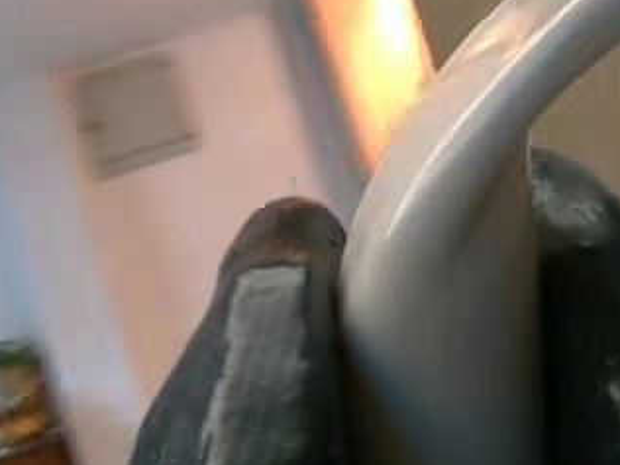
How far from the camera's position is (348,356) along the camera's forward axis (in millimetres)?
68

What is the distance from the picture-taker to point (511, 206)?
0.208 feet

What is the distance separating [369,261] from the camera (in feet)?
0.217

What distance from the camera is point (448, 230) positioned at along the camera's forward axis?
0.203ft

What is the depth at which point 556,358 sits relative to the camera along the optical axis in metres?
0.066

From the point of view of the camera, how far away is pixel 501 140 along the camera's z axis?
0.061 meters

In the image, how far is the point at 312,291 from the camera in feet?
0.227

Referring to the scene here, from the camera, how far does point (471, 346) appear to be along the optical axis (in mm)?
65

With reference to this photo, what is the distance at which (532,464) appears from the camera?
6.9cm
